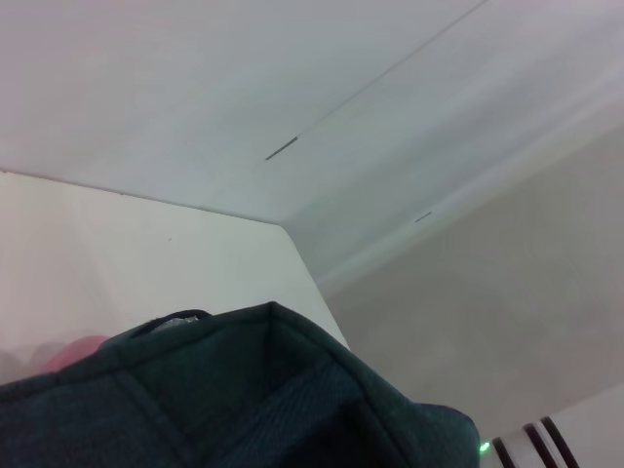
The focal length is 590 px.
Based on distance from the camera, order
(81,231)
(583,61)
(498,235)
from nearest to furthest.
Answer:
(81,231), (583,61), (498,235)

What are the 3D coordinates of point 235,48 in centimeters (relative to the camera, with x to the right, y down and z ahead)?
(-5.3, -14.2, 45.0)

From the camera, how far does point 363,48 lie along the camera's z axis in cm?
53.5

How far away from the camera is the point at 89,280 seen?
479mm

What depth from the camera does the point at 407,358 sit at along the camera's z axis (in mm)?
1552

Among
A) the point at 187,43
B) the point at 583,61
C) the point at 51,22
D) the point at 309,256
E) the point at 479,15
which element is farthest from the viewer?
the point at 309,256

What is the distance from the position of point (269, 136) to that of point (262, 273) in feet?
0.721

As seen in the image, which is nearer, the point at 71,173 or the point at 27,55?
the point at 27,55

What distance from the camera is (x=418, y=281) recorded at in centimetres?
153.8

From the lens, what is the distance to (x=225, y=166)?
24.82 inches

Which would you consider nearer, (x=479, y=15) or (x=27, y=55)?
(x=27, y=55)

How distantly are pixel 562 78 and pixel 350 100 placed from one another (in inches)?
16.57

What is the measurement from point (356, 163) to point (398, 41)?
267 millimetres

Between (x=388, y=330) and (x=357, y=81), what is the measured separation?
3.506 ft

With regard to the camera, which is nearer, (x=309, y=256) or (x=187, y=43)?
(x=187, y=43)

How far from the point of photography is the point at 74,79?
0.403m

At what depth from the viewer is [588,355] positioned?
1.427 meters

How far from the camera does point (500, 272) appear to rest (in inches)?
58.33

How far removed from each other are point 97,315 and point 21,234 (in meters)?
0.083

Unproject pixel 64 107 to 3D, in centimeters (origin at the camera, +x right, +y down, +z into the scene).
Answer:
(-17.1, -9.2, 42.5)

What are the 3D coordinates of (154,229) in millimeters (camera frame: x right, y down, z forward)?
(-153, -7, 601)

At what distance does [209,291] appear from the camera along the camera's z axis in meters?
0.630

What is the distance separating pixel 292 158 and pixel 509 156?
0.630 metres
